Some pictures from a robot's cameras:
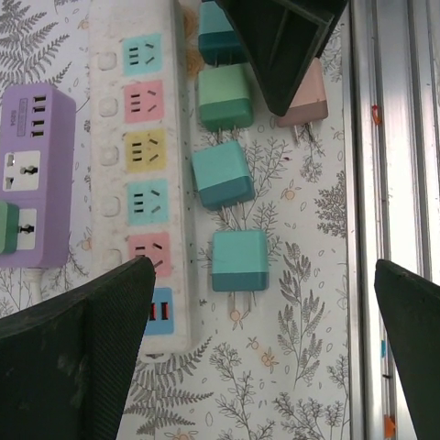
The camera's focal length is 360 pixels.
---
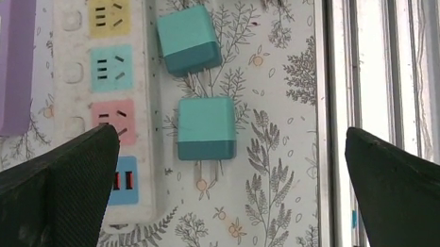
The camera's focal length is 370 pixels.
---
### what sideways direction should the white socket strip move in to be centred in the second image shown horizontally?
right

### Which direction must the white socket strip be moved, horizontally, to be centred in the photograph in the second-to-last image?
right

